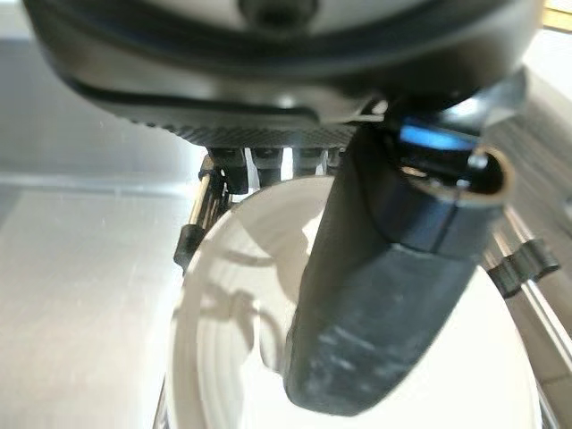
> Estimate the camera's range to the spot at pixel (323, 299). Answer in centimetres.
6.9 centimetres
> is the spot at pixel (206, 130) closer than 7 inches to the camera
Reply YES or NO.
YES
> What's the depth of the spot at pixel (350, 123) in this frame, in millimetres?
62 millimetres
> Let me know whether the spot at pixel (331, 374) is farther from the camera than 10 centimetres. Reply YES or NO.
NO
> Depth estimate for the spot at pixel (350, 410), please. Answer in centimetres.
8.9 centimetres
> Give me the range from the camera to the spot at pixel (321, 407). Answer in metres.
0.091 metres
